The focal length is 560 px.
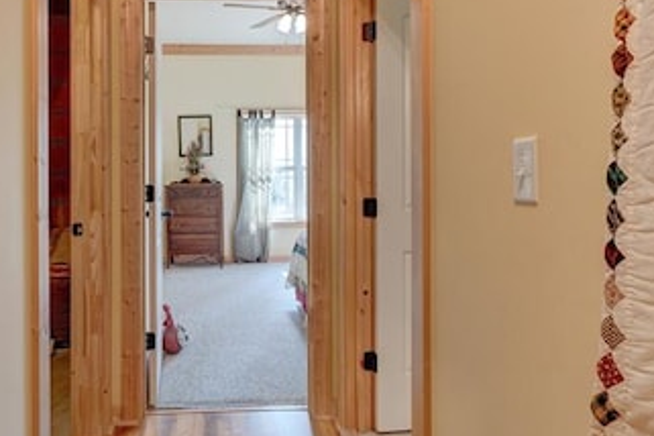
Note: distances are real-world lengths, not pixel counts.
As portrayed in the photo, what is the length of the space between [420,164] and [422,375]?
0.56 m

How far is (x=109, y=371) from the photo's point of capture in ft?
8.18

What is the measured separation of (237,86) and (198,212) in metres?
1.69

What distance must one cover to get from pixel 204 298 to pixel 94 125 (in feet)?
9.81

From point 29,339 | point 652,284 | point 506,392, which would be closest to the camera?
point 652,284

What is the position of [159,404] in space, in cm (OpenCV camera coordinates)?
(-86, 93, 278)

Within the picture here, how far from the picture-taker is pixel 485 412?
4.19 feet

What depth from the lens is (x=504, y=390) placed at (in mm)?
1203

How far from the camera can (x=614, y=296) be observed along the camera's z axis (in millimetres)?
821

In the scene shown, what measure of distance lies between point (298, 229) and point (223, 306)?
253 centimetres

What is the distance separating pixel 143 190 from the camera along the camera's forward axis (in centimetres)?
253

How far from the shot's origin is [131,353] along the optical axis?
8.33 ft

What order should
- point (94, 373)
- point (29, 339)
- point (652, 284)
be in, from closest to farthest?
point (652, 284) < point (29, 339) < point (94, 373)

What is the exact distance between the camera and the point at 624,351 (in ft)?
2.61

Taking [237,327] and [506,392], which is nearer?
[506,392]

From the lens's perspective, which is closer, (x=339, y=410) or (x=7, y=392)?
(x=7, y=392)

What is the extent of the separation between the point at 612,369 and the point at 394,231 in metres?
1.77

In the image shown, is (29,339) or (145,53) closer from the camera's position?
(29,339)

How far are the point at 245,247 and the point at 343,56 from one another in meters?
4.61

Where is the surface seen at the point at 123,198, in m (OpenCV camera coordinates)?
(-0.96, -0.09, 2.48)

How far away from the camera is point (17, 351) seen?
4.47 ft

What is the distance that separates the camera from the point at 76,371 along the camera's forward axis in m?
2.41

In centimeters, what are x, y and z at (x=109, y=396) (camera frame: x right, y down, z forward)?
(-101, 81, 248)
